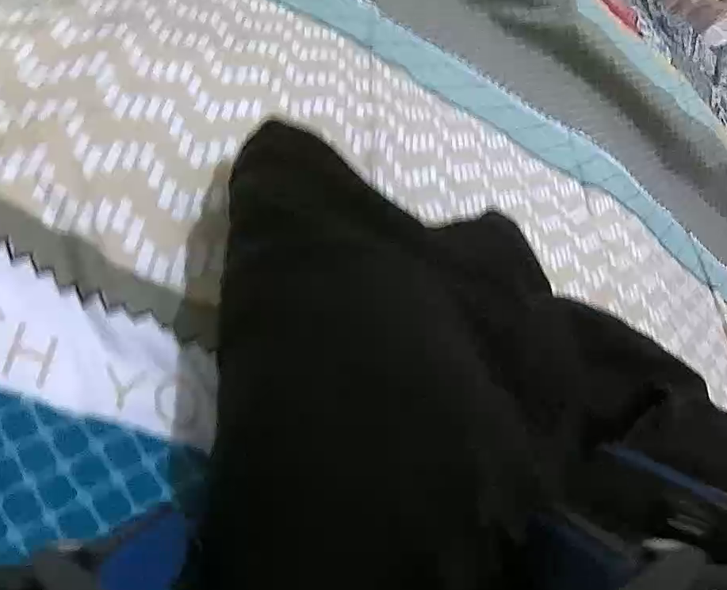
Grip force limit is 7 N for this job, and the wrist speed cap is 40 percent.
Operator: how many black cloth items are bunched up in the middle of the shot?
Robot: just one
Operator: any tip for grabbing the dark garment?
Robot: Pinch a raised fold of the fabric and lift slowly so you don't snag the patterned cover underneath.
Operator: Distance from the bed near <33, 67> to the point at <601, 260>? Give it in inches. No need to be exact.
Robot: approx 16 inches
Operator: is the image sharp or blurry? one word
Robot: Blurry
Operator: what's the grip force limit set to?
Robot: The grip force limit is 7 N.
